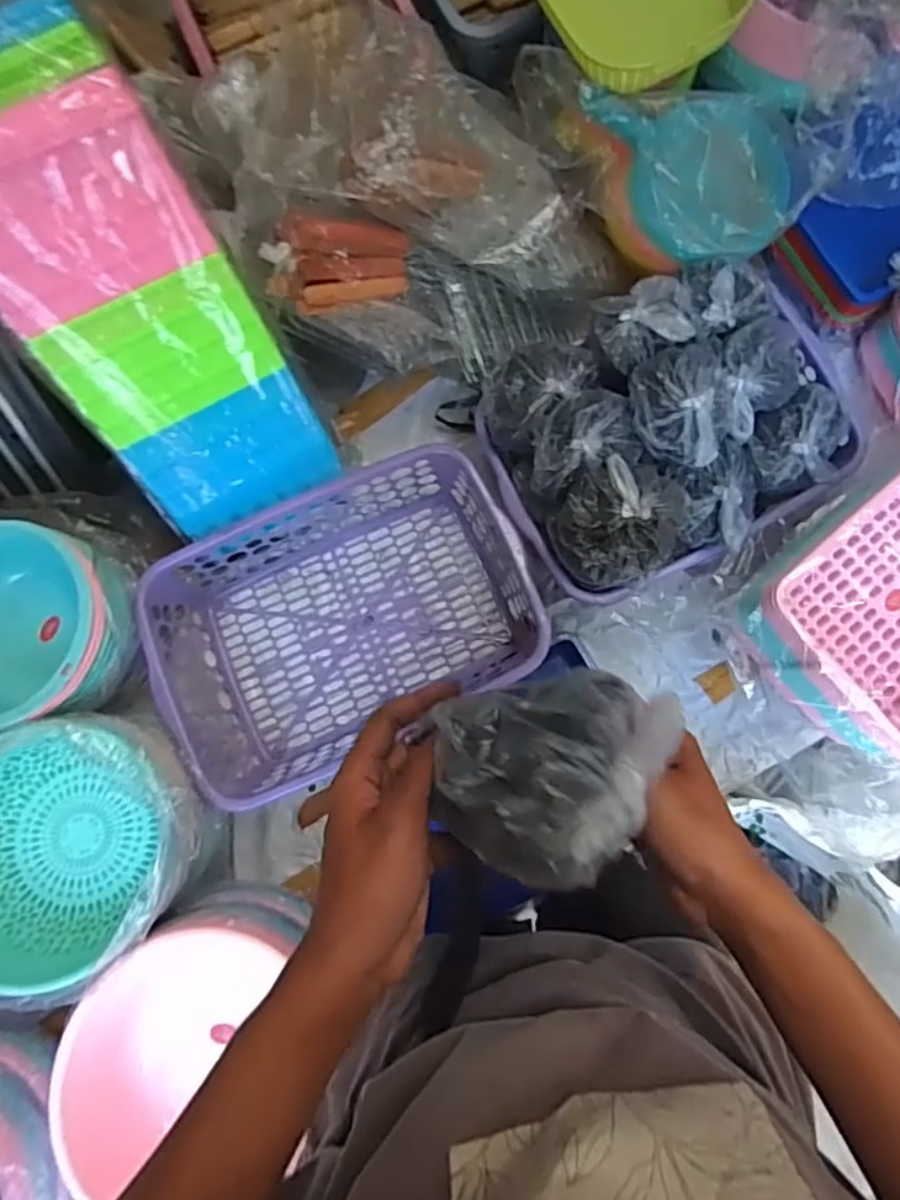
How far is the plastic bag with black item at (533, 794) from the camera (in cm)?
37.3
